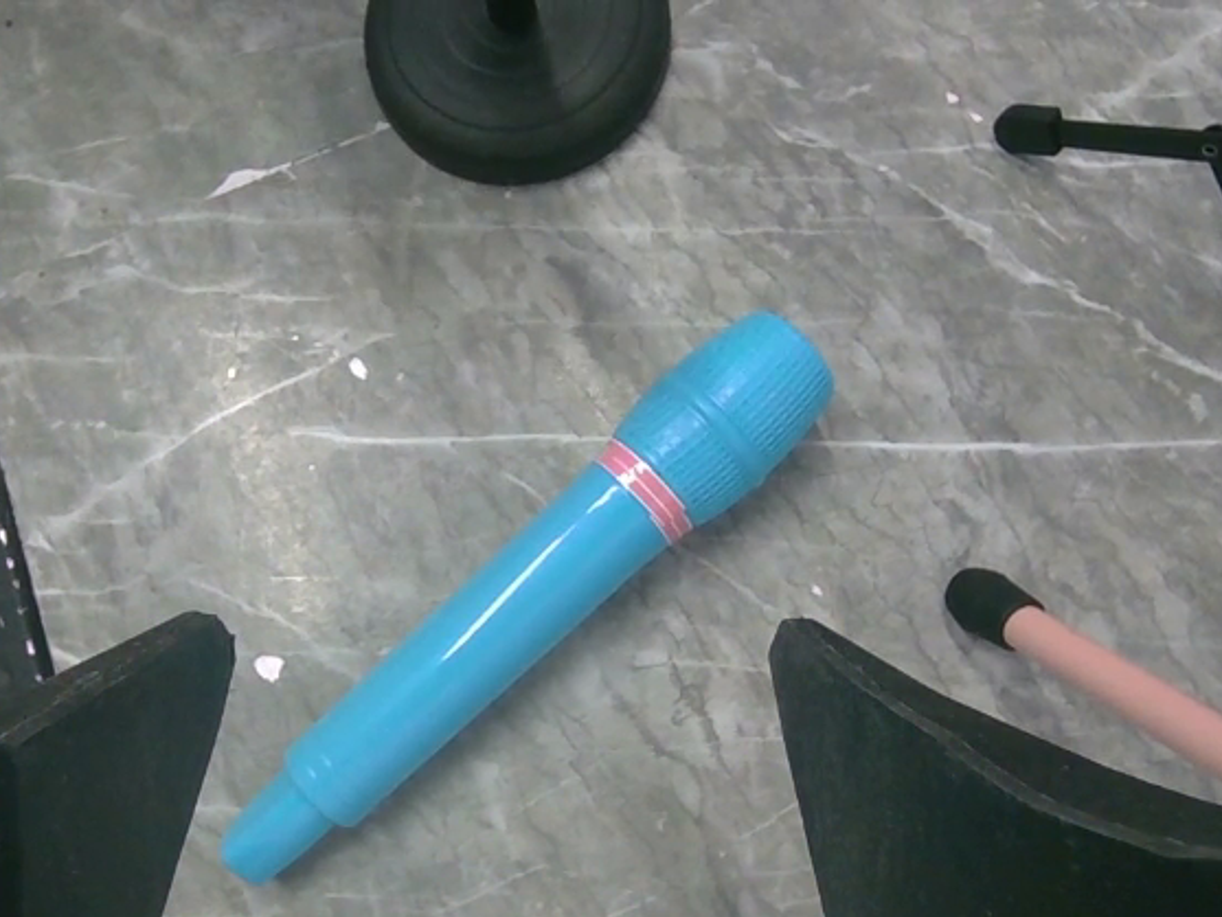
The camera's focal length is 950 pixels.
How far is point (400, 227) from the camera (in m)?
0.340
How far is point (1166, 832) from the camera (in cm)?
6.7
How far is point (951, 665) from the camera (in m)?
0.298
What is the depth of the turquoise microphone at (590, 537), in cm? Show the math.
Real span ≈ 23.3 cm
Edge pixels: (223, 858), (811, 344)
Span in pixels = sqrt((811 - 223)^2 + (858 - 344)^2) = 781 px
Depth = focal length * real span / span in pixels = 950 * 23.3 / 781 = 28.3 cm
